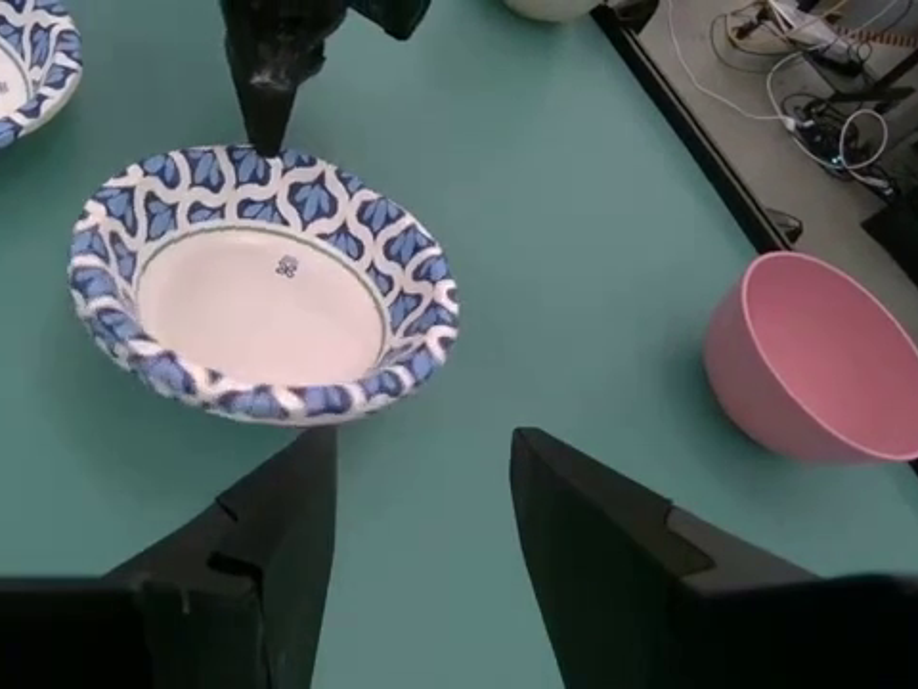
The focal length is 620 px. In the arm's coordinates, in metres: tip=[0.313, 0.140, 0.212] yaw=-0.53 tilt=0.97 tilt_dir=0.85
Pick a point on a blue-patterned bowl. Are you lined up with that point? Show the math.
Blue-patterned bowl: pixel (262, 284)
Spot straight below the gripper: (270, 636)
Offset right in the picture: about -0.022 m
Offset up in the picture: about 0.178 m
Picture right, in the arm's axes = (cos(yaw), sin(yaw)) = (cos(-0.53), sin(-0.53)) = (0.863, -0.506)
Picture up, in the arm's axes = (-sin(yaw), cos(yaw)) = (0.506, 0.863)
Move = offset right * picture right + offset up * picture up = -0.022 * (0.863, -0.506) + 0.178 * (0.506, 0.863) = (0.071, 0.165) m
Target = tip + move = (0.313, 0.140) + (0.071, 0.165) = (0.384, 0.305) m
Distance to move = sqrt(0.071^2 + 0.165^2) = 0.180 m
Lined up (within 0.02 m)? 0.180 >= 0.02, so no
